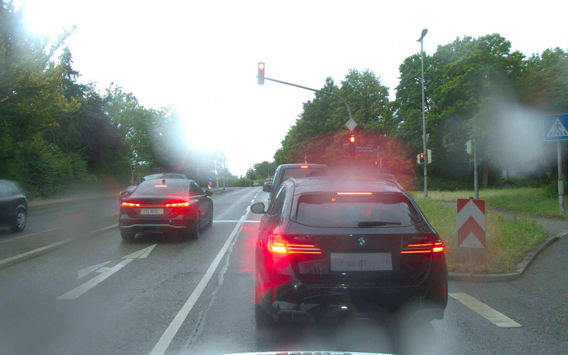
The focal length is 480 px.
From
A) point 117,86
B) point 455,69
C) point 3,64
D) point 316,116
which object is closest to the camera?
point 3,64

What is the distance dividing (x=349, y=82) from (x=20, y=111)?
138 ft

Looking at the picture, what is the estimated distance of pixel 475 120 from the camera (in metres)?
19.8

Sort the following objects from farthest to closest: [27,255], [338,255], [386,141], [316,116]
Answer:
[316,116] → [386,141] → [27,255] → [338,255]

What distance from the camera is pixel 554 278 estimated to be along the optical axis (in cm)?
701

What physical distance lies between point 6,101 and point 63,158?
1198cm

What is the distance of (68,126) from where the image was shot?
38325mm

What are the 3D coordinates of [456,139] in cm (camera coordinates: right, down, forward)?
(1541, -307, 4400)

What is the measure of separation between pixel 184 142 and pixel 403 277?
252 ft

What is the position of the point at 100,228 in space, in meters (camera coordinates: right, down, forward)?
(-5.09, 1.38, 12.92)

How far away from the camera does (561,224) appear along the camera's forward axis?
1344 centimetres

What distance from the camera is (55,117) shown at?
29064 millimetres

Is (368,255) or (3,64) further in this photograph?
(3,64)

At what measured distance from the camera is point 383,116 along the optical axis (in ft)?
204

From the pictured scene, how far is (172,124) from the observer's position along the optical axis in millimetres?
79484

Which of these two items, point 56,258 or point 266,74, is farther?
point 266,74

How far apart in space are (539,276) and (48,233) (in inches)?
425

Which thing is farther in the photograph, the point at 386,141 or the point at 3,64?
the point at 386,141

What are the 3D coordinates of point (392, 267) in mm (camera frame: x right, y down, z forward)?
(905, 773, 4169)

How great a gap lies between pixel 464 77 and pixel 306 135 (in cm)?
3605

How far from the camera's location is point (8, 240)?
11543 millimetres

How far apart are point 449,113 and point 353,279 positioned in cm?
4198

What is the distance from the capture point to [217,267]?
8123 mm
